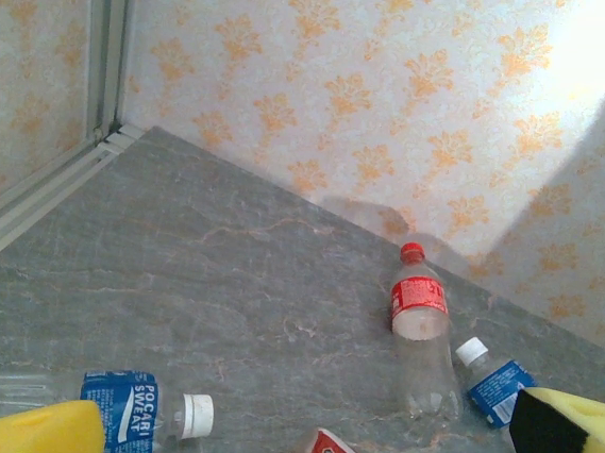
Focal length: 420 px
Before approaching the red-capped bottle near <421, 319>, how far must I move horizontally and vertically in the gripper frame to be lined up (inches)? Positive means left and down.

-5.0, 7.5

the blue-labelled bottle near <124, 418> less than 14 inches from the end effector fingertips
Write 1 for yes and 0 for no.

1

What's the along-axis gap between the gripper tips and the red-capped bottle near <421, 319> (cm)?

31.5

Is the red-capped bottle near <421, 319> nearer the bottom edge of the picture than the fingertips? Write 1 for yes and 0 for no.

0

